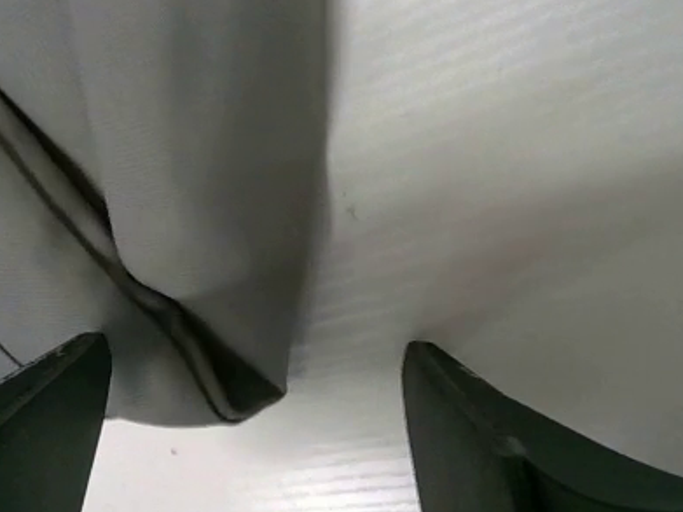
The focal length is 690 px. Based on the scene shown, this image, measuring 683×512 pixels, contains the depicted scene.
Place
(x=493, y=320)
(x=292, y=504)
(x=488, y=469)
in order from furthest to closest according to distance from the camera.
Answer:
1. (x=292, y=504)
2. (x=493, y=320)
3. (x=488, y=469)

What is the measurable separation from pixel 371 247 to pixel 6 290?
3.52 inches

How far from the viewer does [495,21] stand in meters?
0.107

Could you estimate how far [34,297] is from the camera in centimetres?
15.8

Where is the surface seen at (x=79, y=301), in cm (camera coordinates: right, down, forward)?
(-6.1, 1.1, 15.5)

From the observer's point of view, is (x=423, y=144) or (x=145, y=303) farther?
(x=145, y=303)

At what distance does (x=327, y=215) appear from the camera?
0.453ft

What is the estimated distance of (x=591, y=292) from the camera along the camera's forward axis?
0.418ft

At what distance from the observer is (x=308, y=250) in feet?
0.475

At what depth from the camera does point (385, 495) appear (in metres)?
0.183

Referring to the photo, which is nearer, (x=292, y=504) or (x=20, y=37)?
(x=20, y=37)

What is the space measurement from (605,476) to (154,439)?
0.525 ft

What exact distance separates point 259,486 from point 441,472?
0.336 ft

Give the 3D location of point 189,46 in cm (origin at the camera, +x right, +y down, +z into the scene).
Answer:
(-2.5, -3.5, 11.3)

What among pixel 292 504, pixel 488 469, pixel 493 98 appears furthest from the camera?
pixel 292 504

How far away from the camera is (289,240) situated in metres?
0.140

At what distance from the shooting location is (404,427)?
165mm

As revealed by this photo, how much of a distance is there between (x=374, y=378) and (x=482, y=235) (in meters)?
0.048

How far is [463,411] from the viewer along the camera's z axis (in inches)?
4.07

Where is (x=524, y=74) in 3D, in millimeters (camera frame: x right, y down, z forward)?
(28, -28, 110)

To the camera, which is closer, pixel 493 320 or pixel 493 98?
pixel 493 98

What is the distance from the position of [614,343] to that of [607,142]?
0.134 ft

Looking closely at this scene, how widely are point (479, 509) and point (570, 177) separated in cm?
5.6
